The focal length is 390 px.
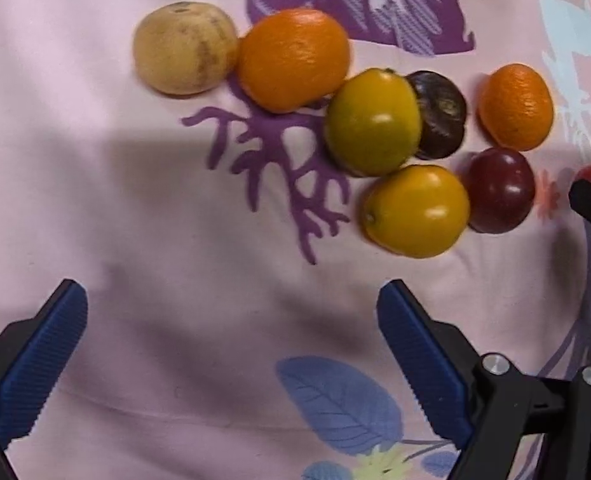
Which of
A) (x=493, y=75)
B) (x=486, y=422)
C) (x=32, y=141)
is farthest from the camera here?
(x=493, y=75)

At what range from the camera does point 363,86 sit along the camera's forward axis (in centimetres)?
13.4

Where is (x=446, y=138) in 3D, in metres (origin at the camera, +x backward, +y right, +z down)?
(-0.159, 0.068, -0.042)

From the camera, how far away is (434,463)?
0.556 ft

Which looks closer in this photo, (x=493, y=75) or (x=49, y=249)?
(x=49, y=249)

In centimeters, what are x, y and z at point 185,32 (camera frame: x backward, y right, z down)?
(-11.6, -3.6, -7.1)

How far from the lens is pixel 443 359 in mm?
84

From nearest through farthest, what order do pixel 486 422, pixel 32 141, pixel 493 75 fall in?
pixel 486 422 < pixel 32 141 < pixel 493 75

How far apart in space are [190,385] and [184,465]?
37 mm

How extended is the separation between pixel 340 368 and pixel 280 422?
0.033m

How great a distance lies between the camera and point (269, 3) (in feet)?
0.527

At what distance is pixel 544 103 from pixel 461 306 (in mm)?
111

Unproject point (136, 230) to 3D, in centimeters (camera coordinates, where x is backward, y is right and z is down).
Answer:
(-13.9, -5.9, -0.3)

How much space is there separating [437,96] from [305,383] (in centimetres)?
13.5

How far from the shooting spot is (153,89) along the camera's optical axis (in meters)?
0.143

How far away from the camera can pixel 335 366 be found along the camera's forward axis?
158 millimetres

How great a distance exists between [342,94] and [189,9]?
65 mm

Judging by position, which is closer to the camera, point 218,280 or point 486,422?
point 486,422

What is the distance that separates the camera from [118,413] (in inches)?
5.15

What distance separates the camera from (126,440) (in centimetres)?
13.0

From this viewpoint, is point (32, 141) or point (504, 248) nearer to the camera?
point (32, 141)

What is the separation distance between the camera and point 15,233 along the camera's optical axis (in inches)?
4.86

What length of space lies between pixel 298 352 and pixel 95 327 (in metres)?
0.080
